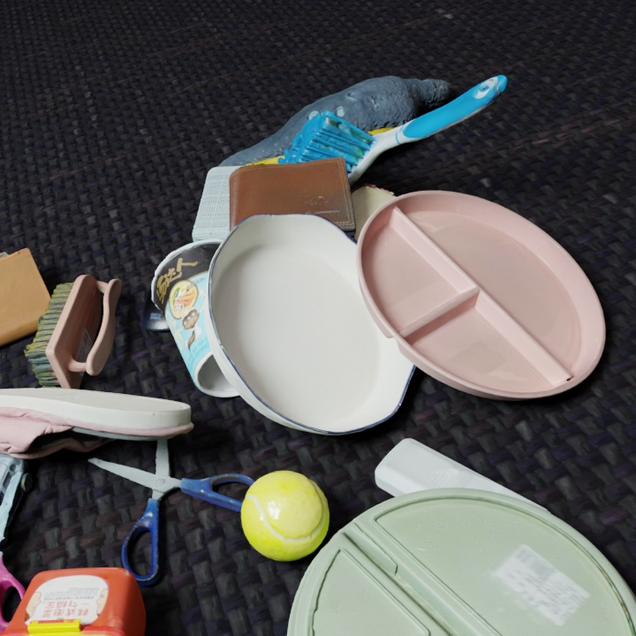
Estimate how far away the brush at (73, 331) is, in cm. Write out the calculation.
Edges: (78, 276), (78, 387)
Actual span parallel to the image plane ≈ 11.2 cm
Apparent span = 387 − 276 = 111 px
Focal length ≈ 810 px
Distance from the camera = focal length × actual span / apparent span = 810 × 11.2 / 111 = 81.7 cm
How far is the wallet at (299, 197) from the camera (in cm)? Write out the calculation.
Edges: (229, 196), (351, 196)
Actual span parallel to the image plane ≈ 12.1 cm
Apparent span = 351 − 229 = 122 px
Distance from the camera = focal length × actual span / apparent span = 810 × 12.1 / 122 = 80.3 cm
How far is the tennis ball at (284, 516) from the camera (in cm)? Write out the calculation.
Edges: (284, 470), (284, 561)
Actual span parallel to the image plane ≈ 6.8 cm
Apparent span = 561 − 470 = 91 px
Distance from the camera = focal length × actual span / apparent span = 810 × 6.8 / 91 = 60.5 cm
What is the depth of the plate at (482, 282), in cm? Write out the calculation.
Edges: (362, 295), (596, 295)
Actual span parallel to the image plane ≈ 20.7 cm
Apparent span = 596 − 362 = 234 px
Distance from the camera = focal length × actual span / apparent span = 810 × 20.7 / 234 = 71.7 cm
